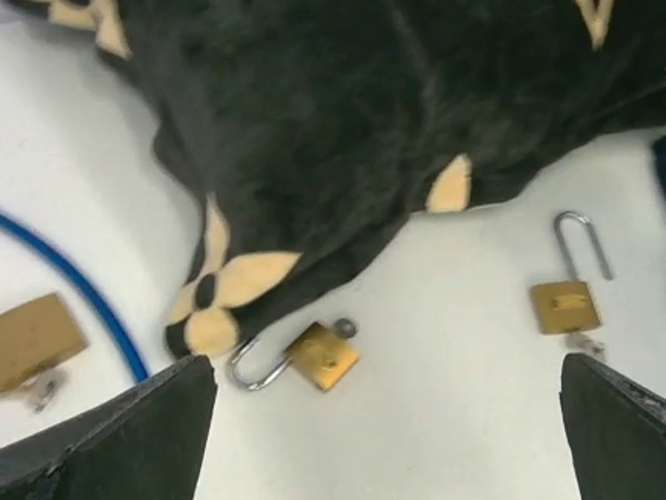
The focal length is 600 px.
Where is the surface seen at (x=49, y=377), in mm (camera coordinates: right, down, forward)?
(-208, 95, 458)

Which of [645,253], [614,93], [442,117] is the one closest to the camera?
[442,117]

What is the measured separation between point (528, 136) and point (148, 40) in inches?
12.30

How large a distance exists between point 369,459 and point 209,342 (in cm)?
15.1

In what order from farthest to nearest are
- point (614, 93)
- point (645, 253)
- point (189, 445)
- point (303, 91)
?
point (645, 253), point (614, 93), point (303, 91), point (189, 445)

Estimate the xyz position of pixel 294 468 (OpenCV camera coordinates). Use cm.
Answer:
(-2.9, 16.4, 44.5)

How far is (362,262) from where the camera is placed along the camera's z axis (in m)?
0.507

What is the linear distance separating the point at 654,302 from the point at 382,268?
27.1cm

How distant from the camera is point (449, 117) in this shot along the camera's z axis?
458 millimetres

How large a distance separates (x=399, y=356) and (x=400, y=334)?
0.020m

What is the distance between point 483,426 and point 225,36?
1.169 ft

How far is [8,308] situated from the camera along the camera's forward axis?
48.3 centimetres

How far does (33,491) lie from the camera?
0.251ft

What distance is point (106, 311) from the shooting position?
488 millimetres

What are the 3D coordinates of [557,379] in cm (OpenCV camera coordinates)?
(19.6, 11.3, 50.3)

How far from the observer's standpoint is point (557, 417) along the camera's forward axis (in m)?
0.486

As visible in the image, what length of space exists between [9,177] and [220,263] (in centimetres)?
21.8

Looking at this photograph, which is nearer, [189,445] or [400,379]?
[189,445]

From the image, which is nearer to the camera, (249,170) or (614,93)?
(249,170)

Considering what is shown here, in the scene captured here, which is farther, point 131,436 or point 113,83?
point 113,83

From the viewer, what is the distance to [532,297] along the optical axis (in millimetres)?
539

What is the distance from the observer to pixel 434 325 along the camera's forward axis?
0.517 m

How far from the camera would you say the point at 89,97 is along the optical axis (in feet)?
1.944
